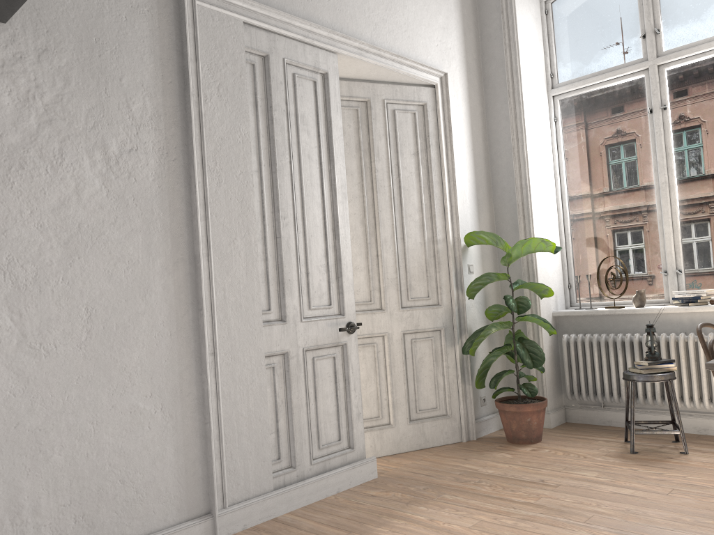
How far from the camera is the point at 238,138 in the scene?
3466 mm

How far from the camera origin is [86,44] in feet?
9.45

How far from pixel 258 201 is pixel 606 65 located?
11.1 feet

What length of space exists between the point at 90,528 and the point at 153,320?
96cm

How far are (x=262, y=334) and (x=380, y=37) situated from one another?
237 centimetres

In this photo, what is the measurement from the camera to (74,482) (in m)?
2.69

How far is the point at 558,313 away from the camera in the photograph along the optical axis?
5.21 meters

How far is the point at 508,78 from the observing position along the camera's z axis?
5.23m

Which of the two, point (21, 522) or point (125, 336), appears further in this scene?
point (125, 336)

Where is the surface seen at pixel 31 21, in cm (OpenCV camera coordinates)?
(-143, -110, 271)

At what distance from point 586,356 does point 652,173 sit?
5.13 feet

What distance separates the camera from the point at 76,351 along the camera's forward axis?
2.74 meters

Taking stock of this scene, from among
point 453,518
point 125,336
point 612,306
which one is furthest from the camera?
point 612,306

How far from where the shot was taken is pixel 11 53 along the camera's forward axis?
264 centimetres

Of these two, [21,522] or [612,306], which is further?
[612,306]

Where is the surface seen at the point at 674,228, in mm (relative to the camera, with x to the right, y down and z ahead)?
(2486, -350, 4841)

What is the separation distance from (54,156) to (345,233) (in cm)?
185

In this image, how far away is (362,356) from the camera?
14.9 feet

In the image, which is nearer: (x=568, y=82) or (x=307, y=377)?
(x=307, y=377)

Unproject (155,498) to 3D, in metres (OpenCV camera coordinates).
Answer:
(-0.96, 1.08, 2.95)

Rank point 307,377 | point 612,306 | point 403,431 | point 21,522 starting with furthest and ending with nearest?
point 612,306, point 403,431, point 307,377, point 21,522

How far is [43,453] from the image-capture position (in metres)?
2.61

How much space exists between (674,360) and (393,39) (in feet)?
9.94
